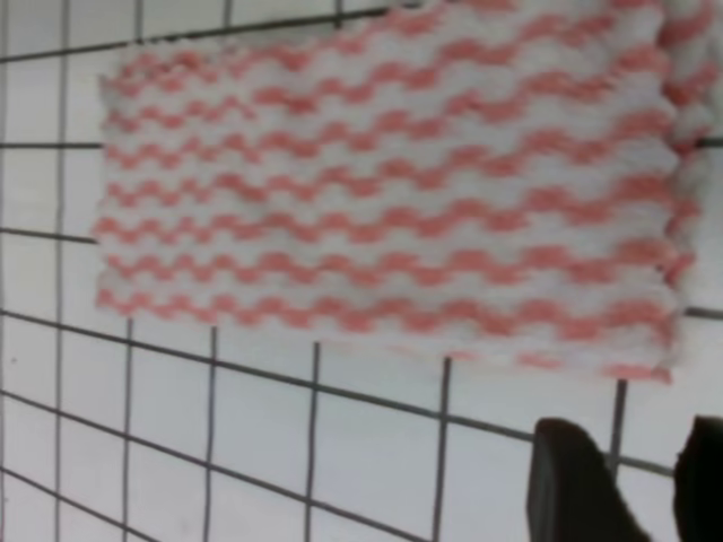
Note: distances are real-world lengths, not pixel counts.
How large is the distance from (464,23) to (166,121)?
121mm

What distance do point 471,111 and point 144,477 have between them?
18.9 cm

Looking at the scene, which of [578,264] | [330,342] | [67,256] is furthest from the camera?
[67,256]

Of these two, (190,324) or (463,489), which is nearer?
(463,489)

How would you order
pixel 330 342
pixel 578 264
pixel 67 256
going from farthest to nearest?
1. pixel 67 256
2. pixel 330 342
3. pixel 578 264

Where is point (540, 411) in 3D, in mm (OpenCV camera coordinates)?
(52, 33, 188)

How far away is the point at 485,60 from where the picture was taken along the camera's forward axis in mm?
188

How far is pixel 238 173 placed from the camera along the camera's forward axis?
23.8 cm

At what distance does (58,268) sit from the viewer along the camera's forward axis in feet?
0.999

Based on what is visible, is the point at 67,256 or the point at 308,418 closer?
the point at 308,418

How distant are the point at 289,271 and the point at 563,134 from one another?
0.312 ft

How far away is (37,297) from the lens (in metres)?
0.312

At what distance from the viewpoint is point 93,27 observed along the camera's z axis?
0.932ft

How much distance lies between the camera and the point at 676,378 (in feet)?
0.558

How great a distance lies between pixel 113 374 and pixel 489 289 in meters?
0.169

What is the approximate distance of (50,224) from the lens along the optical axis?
1.007 feet

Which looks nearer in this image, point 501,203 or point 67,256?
point 501,203

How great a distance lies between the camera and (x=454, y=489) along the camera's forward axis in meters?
0.202

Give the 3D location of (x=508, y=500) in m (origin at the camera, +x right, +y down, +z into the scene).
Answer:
(0.045, 0.059, 0.193)

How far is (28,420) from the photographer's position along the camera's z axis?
0.318 metres

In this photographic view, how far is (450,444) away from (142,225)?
5.73 inches

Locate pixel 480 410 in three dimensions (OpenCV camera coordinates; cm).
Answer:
(3.8, 3.4, 19.8)

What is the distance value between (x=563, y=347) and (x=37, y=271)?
0.237m
